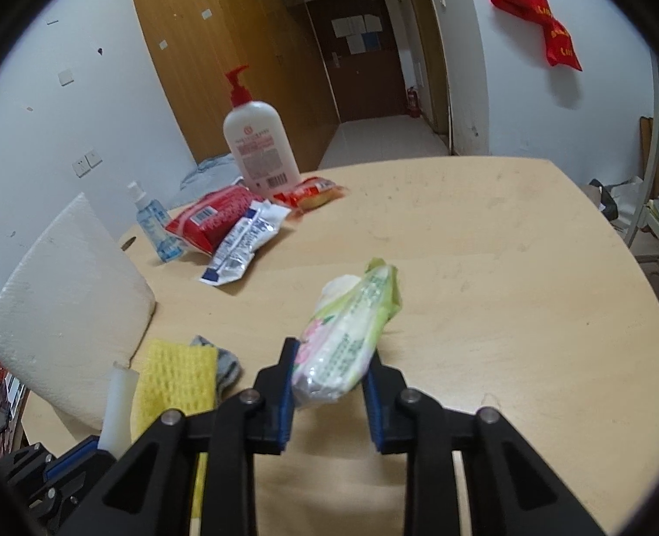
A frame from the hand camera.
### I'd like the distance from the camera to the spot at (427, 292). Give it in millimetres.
195mm

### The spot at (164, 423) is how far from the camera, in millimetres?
59mm

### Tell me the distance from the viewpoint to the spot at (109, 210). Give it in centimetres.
96.9cm

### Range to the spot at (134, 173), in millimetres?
1113mm

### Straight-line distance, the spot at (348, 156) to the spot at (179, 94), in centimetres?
167.1cm

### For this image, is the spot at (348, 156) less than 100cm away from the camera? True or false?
False

